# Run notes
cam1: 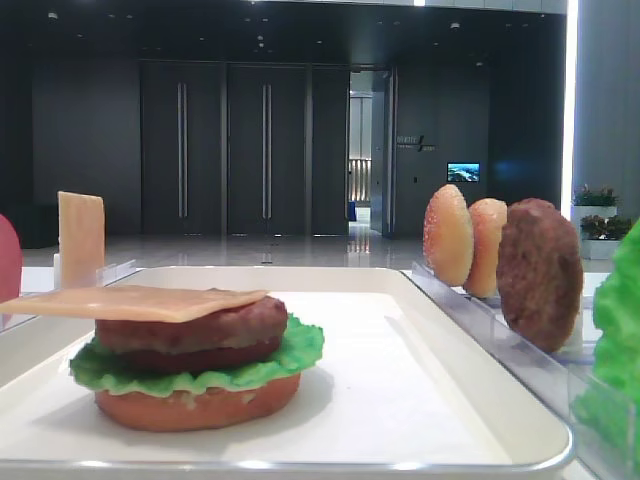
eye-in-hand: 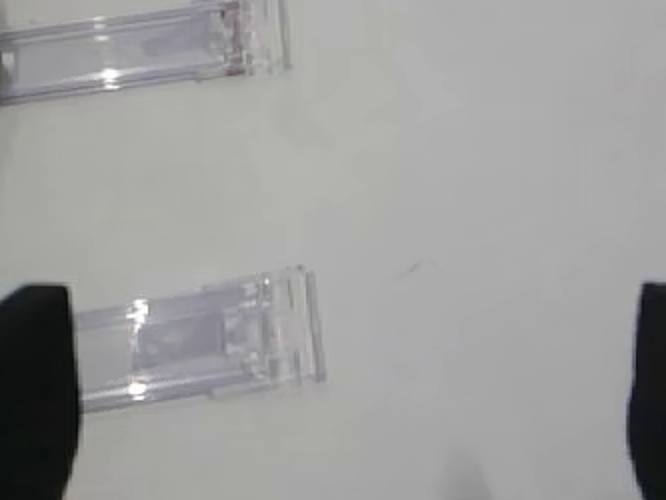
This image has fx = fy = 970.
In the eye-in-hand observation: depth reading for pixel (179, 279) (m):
0.32
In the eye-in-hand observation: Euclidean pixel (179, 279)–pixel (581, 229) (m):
0.13
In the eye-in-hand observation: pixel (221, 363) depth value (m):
0.31
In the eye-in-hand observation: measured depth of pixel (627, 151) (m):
0.34
